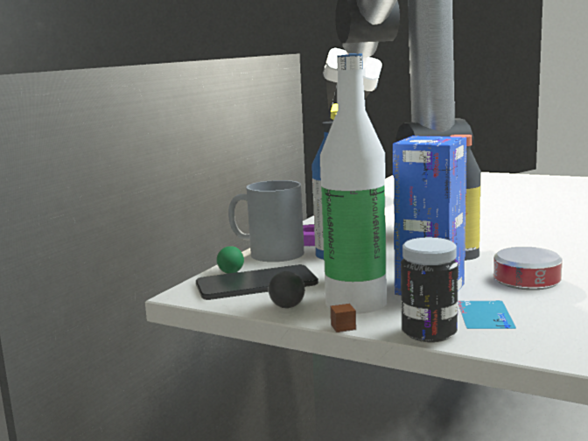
The ball seen at <286, 290> sits 829 mm from the camera.
Of the jar seen at <429, 290> and the point at <333, 108>, the more distant from the viewpoint is the point at <333, 108>.
Looking at the point at <491, 208> and the block seen at <343, 318>, the camera sits closer to the block seen at <343, 318>.
The point at <12, 124> sits deeper in the scene than the bottle seen at <353, 199>, by 254 mm.
The range from the camera to the point at <429, 266> is 715 mm.
Measured in 3D, the distance from the block seen at <343, 318> to the point at <585, 381> is 253 mm.
The image puts the point at <346, 111> at a depth of 791 mm.
